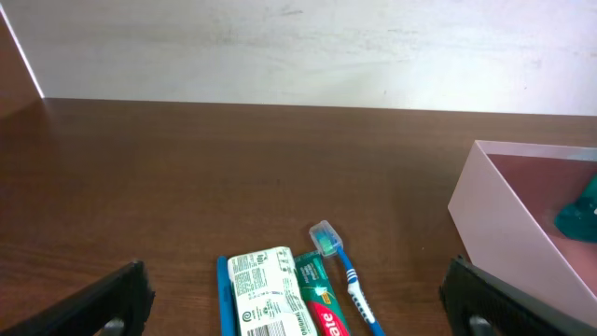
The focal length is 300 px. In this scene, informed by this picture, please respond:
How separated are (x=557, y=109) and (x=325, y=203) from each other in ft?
1.824

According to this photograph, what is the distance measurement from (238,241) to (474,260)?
0.774 feet

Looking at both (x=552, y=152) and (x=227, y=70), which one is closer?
(x=552, y=152)

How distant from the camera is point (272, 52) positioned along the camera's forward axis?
553mm

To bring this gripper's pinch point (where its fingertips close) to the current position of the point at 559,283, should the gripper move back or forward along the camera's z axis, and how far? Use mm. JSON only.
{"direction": "forward", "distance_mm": 95}

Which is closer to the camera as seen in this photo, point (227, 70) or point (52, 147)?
point (52, 147)

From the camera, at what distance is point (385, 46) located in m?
0.539

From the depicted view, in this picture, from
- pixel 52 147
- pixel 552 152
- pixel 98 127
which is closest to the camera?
pixel 552 152

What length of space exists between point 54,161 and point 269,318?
15.97 inches

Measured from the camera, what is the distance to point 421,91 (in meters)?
0.584

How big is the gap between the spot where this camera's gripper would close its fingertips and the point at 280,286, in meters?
0.156

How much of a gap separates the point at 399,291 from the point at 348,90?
41.2 cm

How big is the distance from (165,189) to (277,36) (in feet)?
1.085

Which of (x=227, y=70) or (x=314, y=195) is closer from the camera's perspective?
(x=314, y=195)

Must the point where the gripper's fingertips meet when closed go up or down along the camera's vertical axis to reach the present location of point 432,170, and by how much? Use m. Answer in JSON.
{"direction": "up", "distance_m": 0.032}

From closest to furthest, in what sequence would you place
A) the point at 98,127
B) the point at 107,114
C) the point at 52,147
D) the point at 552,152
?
the point at 552,152 → the point at 52,147 → the point at 98,127 → the point at 107,114

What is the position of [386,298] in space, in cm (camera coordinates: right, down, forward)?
(7.7, 11.4, 26.6)

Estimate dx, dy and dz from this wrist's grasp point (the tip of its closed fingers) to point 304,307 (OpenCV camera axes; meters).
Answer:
(0.005, 0.072, 0.134)

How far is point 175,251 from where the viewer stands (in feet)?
0.992

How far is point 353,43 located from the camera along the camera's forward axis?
53.9cm

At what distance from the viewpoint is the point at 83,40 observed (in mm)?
552

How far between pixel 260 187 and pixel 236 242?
94 mm

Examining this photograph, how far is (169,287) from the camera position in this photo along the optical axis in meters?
0.269

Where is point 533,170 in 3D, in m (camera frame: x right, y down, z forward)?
(0.245, 0.001, 0.315)

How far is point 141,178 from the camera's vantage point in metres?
0.400

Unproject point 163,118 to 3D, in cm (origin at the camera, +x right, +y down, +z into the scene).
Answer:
(-24.8, -9.3, 55.0)

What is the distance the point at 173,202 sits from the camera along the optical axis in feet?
1.192
